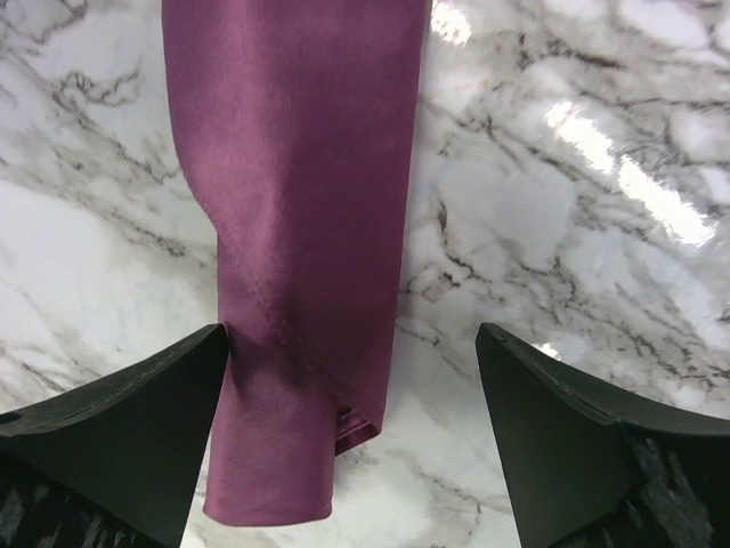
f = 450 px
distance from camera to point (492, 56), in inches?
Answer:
The camera is 4.8 inches from point (492, 56).
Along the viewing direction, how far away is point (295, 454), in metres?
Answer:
Roughly 0.158 metres.
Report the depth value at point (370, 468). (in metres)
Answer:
Depth: 0.187 metres.
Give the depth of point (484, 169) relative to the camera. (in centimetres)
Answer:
It's about 13.4 centimetres away.
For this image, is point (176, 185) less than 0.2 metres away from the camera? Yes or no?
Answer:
yes
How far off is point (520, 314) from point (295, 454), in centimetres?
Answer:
Roughly 9.2 centimetres.
